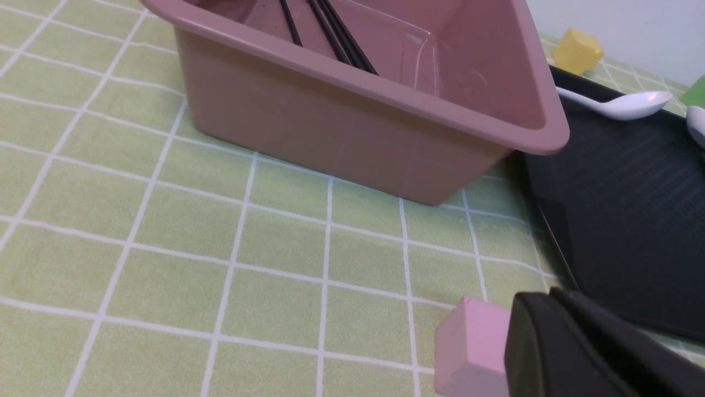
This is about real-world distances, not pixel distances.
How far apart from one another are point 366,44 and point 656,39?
1.344 feet

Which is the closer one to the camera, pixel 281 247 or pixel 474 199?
pixel 281 247

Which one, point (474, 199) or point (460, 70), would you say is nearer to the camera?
point (474, 199)

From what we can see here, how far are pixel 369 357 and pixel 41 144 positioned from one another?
0.20 m

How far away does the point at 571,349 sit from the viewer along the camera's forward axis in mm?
92

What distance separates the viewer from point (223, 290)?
234mm

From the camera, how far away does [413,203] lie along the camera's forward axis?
32.0cm

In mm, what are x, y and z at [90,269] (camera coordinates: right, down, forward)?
(-116, 29, 219)

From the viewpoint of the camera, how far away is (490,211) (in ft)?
1.12

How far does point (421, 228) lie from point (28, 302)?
20.4 centimetres

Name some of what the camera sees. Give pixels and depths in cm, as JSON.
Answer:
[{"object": "pink cube", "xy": [467, 342], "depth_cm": 22.0}]

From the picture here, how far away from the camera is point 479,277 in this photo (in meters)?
0.30

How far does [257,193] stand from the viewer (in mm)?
281

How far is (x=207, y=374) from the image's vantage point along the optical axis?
206 millimetres

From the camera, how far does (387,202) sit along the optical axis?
0.31 metres

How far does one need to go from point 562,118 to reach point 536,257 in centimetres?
9.7

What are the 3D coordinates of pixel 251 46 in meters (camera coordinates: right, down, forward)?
(-0.046, -0.070, 0.220)

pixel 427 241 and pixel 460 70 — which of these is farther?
pixel 460 70
